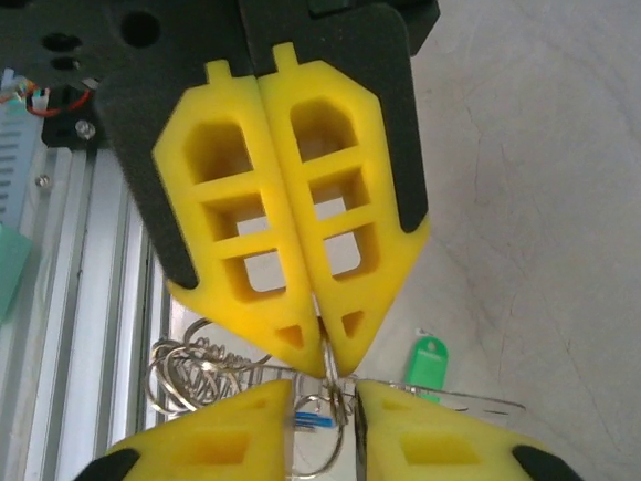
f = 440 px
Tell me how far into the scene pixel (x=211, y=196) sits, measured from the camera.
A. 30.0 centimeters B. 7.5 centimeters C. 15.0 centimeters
B
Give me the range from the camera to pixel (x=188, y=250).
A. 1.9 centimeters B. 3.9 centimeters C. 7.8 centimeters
C
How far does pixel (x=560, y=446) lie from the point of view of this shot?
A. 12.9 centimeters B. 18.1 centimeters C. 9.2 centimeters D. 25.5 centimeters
D
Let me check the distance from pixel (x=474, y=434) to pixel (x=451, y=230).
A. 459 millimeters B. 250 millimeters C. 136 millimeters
B
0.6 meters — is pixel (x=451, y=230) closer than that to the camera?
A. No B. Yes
B
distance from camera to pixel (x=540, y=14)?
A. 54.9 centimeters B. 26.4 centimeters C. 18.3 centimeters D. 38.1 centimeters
D
